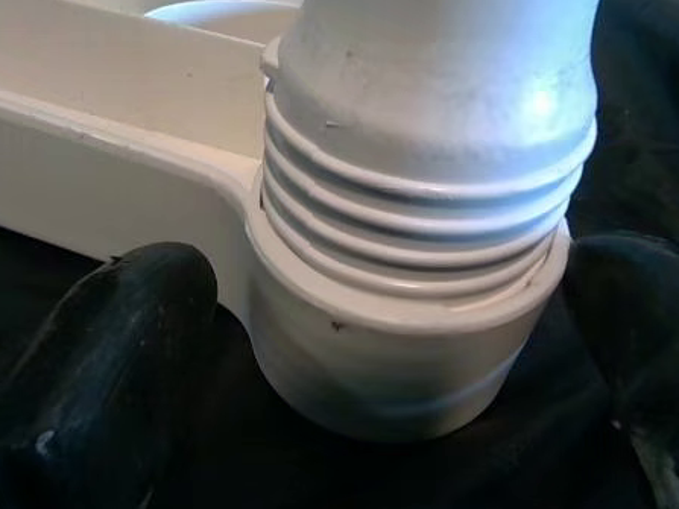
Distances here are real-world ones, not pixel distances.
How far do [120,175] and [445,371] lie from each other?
0.061 metres

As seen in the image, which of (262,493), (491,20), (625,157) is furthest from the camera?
(625,157)

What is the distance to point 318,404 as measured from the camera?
0.331 ft

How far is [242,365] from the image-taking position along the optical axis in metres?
0.112

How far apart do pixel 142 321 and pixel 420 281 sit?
34 millimetres

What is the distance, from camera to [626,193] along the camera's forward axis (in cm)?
16.3

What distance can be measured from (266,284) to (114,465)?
0.031m

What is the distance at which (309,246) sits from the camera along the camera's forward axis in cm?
8.1

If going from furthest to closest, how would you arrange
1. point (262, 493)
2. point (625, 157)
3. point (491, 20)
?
point (625, 157)
point (262, 493)
point (491, 20)

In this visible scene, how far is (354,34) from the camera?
2.65 inches

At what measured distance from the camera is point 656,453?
72 millimetres

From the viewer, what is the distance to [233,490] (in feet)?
0.319

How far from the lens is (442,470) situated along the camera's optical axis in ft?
0.334

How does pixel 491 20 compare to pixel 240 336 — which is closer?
pixel 491 20

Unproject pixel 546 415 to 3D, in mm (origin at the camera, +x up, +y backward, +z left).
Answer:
(-28, -109, -36)

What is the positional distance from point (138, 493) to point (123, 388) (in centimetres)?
1.5

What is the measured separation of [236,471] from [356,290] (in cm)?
4.0

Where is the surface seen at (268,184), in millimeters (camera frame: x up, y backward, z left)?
(9, -81, 9)

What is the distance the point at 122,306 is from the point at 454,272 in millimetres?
40

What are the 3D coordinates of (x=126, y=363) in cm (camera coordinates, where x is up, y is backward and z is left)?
(-1.2, -6.7, 2.3)

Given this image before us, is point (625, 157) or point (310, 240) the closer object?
point (310, 240)

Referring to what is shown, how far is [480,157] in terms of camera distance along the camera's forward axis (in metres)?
0.069

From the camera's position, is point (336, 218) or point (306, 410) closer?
point (336, 218)
